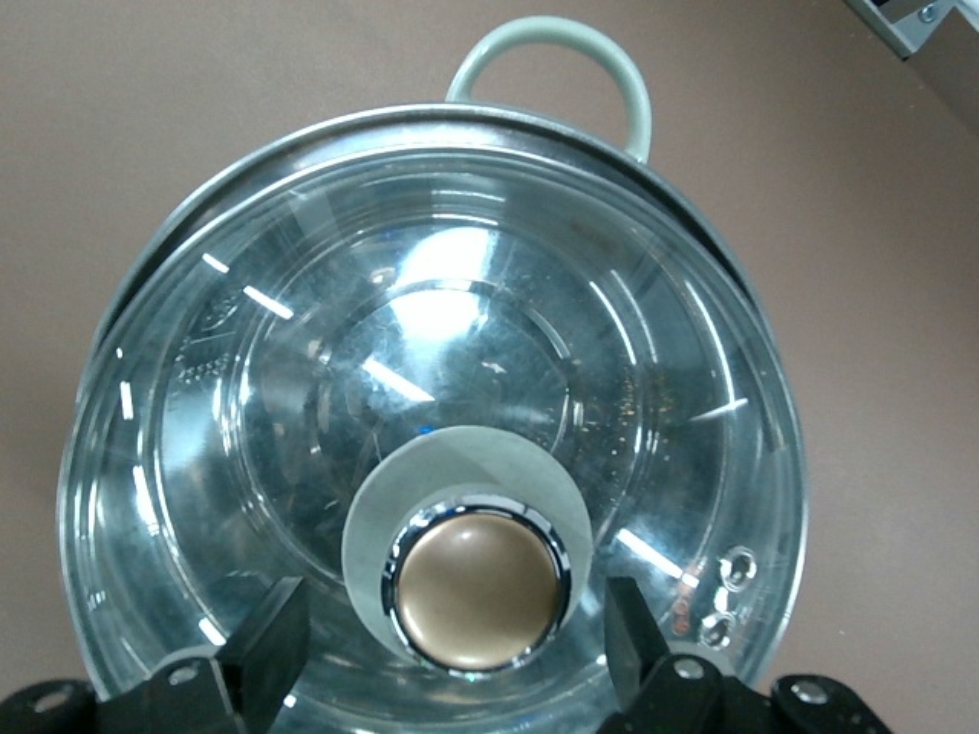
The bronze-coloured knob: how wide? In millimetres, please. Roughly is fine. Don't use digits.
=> Thirty-nine millimetres.
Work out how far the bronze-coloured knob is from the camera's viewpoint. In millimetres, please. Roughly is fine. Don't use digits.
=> One hundred thirty-four millimetres.
